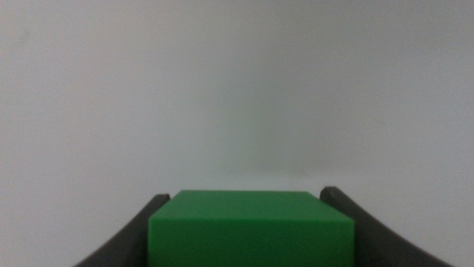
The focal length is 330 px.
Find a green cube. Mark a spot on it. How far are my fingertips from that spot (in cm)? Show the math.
Where the fingertips would meet: pixel (251, 215), depth ~ 11.9 cm
Green cube: pixel (216, 228), depth ~ 8.9 cm
Forward = object depth - fingertip depth = 8.9 - 11.9 = -3.0 cm
Right of the fingertips ~ -1.0 cm
Down from the fingertips ~ -0.4 cm
Straight-line distance = sqrt(forward**2 + right**2 + down**2) = sqrt((-3.0)**2 + (-1.0)**2 + (-0.4)**2) = 3.2 cm
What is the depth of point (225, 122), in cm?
17.8
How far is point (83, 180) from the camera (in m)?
0.176
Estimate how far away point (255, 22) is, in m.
0.177
